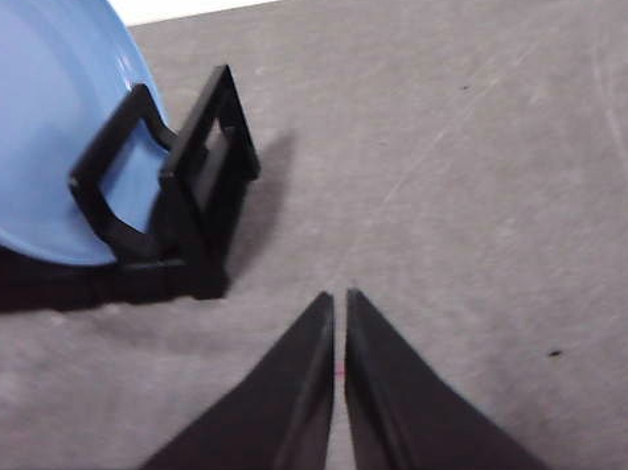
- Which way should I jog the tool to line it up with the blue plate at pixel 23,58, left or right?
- The blue plate at pixel 23,58? left.
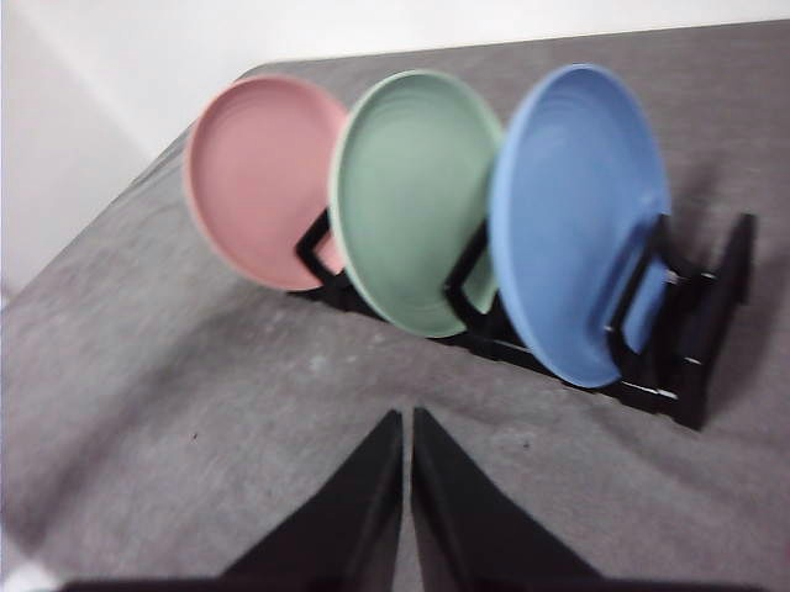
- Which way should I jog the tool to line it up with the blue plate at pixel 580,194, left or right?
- The blue plate at pixel 580,194? right.
